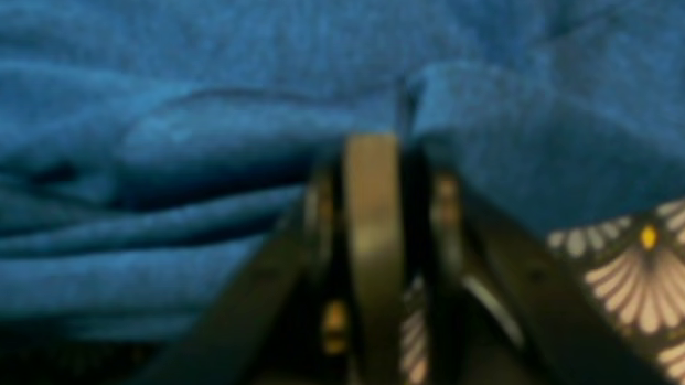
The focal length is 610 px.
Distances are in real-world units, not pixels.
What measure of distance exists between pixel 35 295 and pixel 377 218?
0.355 ft

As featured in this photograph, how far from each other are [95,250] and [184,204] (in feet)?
0.09

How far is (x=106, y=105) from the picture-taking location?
0.19 meters

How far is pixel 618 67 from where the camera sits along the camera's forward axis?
0.545 ft

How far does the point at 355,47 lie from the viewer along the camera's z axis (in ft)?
0.62

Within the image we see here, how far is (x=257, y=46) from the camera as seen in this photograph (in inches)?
7.83

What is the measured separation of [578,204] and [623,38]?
59 mm

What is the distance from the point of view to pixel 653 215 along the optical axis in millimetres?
161

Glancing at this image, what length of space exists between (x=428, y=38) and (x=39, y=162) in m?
0.12

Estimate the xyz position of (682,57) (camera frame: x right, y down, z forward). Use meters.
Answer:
(0.095, -0.038, 0.162)

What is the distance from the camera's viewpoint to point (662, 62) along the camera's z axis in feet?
0.54

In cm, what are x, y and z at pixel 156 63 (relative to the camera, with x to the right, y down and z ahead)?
(-6.0, -4.2, 20.8)

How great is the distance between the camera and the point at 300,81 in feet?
0.63

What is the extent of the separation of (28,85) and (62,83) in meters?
0.01

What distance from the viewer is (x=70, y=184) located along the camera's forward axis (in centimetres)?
18.6

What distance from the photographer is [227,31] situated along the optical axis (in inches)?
8.00

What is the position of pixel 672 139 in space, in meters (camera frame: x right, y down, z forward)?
(0.089, -0.014, 0.154)

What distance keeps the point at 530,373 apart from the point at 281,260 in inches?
1.50
